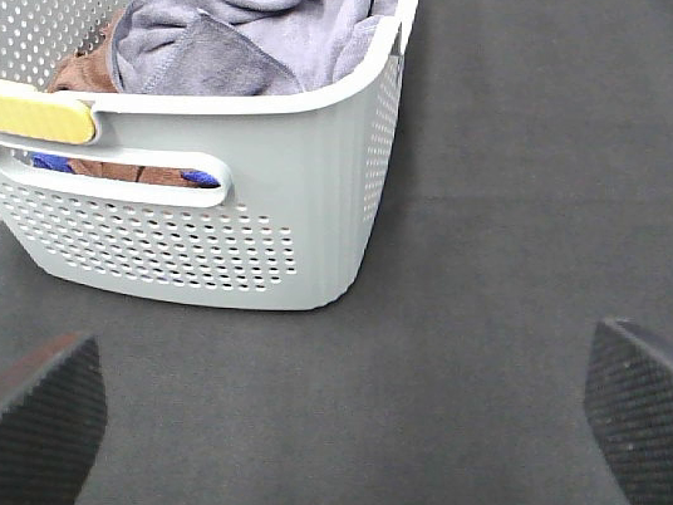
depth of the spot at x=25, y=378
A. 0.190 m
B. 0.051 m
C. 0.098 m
C.
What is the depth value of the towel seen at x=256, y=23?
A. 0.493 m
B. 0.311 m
A.
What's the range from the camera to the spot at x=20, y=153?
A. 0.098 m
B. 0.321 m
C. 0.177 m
B.
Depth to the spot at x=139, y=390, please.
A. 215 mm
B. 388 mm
B.
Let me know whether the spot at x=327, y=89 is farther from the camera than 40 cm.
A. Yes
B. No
B.
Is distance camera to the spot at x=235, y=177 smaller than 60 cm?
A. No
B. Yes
B.
